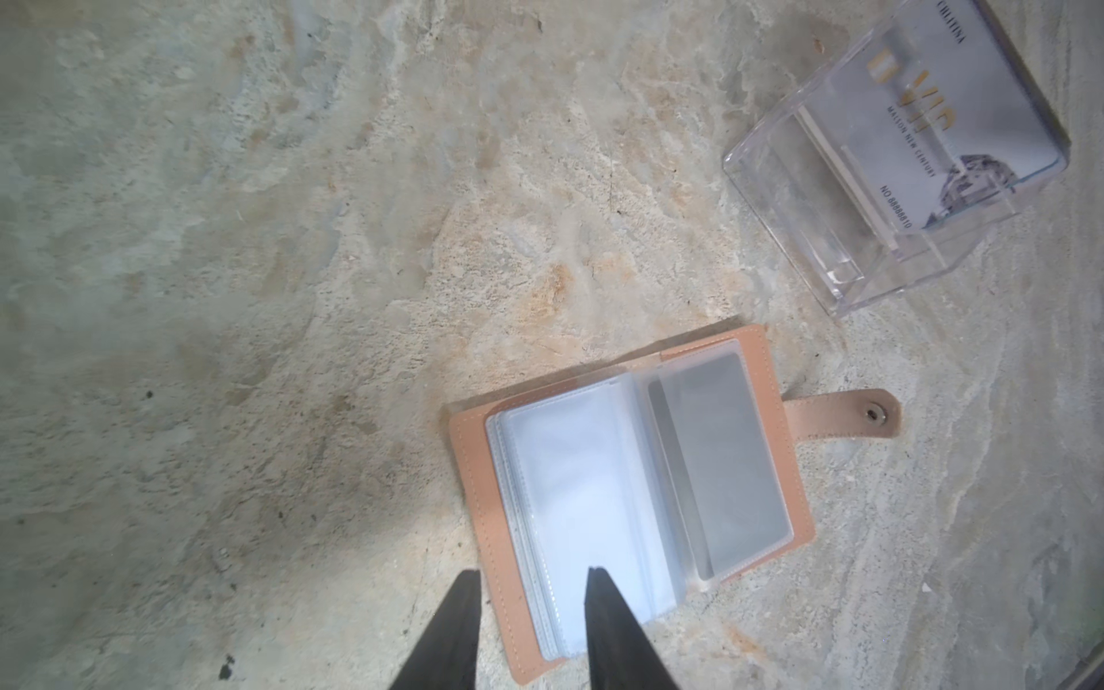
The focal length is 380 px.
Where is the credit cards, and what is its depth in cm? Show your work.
Location: (932, 119)
Opposite edges: (873, 38), (976, 204)
Size in the image = √((976 − 873)² + (204 − 38)²) = 195 px
Actual size ≈ 8.4 cm
Distance from the camera = focal length × actual size ÷ size in the image = 380 × 8.4 ÷ 195 = 16.4 cm
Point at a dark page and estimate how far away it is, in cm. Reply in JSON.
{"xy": [723, 466], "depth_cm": 18.4}
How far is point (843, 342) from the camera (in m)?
0.214
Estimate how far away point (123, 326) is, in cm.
13.0
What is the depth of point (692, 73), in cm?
19.9
